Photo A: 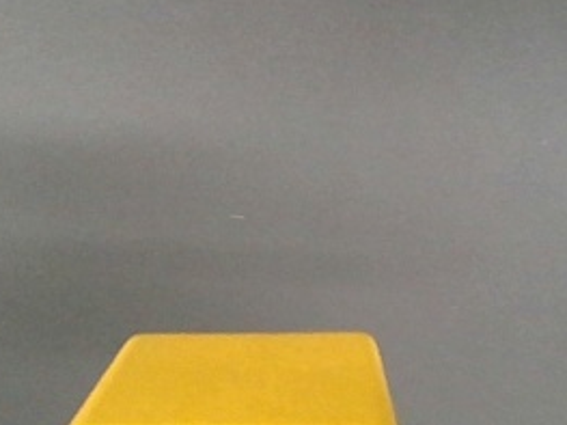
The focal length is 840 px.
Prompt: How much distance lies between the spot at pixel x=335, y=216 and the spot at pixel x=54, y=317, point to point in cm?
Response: 15.0

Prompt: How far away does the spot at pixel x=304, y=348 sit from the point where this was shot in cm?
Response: 15.9

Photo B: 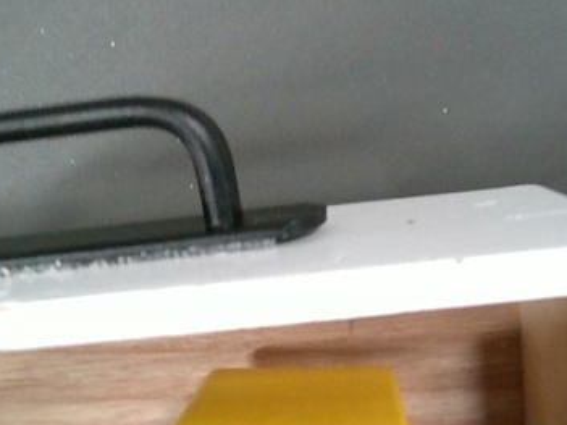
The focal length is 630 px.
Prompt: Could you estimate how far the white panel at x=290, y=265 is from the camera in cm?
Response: 12.1

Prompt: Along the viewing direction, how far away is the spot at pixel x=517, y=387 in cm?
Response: 18.2

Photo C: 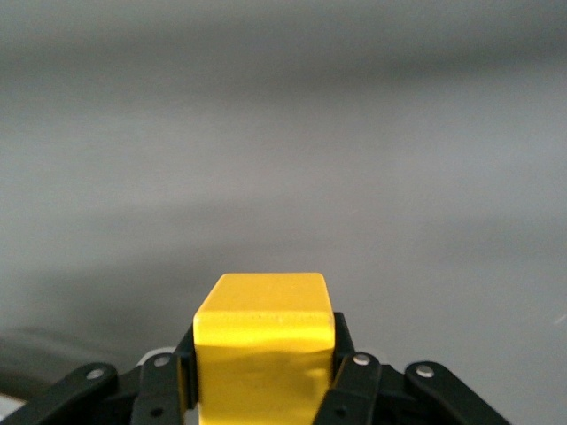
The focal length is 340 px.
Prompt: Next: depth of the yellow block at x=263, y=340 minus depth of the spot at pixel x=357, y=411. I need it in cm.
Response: 3.2

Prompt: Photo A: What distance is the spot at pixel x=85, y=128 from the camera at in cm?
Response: 39.6

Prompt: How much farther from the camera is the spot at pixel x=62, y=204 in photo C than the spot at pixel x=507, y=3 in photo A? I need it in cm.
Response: 10.0

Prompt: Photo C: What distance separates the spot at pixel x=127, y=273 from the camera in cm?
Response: 48.5

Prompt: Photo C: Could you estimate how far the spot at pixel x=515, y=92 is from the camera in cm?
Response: 38.0

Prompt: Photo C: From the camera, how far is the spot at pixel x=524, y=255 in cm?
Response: 42.2

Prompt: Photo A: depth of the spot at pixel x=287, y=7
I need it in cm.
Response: 37.7

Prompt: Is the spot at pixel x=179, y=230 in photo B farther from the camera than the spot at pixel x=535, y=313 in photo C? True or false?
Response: false

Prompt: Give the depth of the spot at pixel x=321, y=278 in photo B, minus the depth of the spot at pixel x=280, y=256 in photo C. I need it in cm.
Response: -34.3

